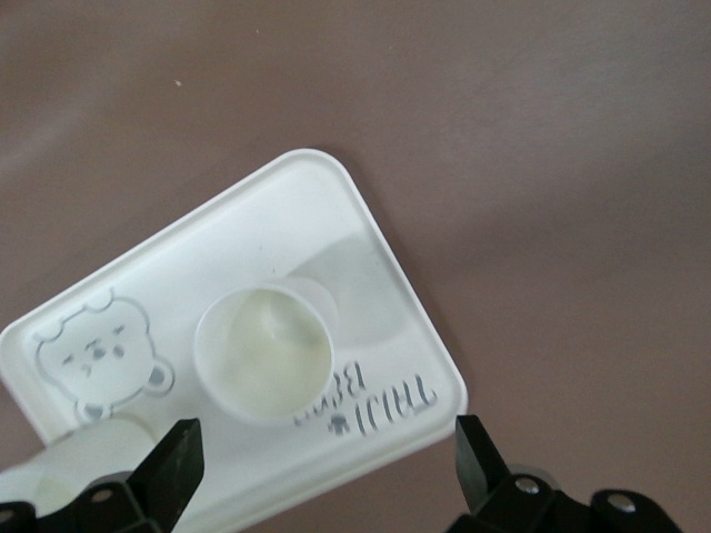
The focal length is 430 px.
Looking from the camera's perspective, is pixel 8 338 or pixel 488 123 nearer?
pixel 488 123

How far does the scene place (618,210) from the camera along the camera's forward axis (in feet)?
0.908

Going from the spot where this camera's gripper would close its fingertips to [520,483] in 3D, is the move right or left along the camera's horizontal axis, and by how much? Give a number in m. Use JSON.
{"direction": "right", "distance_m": 0.051}

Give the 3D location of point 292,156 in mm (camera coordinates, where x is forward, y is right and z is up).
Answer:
(285, -43, 74)

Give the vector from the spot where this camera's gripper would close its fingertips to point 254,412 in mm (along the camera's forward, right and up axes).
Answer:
(75, -47, -21)

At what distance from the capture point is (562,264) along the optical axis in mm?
286

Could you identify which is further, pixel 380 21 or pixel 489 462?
pixel 380 21

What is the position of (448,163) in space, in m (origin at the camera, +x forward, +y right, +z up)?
(0.284, 0.060, 0.069)

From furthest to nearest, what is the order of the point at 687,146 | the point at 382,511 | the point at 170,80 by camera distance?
the point at 382,511 > the point at 170,80 > the point at 687,146

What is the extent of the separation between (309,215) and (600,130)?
7.72 inches

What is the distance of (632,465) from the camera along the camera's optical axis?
11.86 inches

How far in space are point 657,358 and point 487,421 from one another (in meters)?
0.122

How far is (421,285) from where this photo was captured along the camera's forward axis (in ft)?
0.978

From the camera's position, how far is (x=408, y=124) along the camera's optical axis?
0.928 feet

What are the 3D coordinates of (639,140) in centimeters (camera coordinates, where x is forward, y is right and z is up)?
(26.9, 17.8, 8.1)

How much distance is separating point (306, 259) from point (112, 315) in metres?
0.158

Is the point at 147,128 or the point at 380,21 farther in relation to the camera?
the point at 147,128

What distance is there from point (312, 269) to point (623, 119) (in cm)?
22.3

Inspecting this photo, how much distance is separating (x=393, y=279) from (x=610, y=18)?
0.210 metres

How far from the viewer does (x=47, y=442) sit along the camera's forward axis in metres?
0.343

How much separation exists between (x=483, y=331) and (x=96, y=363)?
0.295 metres

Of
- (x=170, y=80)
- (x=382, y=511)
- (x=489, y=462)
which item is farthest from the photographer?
(x=382, y=511)

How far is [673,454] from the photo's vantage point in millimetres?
297

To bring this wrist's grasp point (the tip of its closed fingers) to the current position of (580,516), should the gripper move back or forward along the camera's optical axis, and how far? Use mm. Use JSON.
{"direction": "back", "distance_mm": 65}

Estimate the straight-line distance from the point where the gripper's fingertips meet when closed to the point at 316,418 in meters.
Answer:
0.164

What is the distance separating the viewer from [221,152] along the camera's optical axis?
0.299 meters

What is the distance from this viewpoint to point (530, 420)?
30.4cm
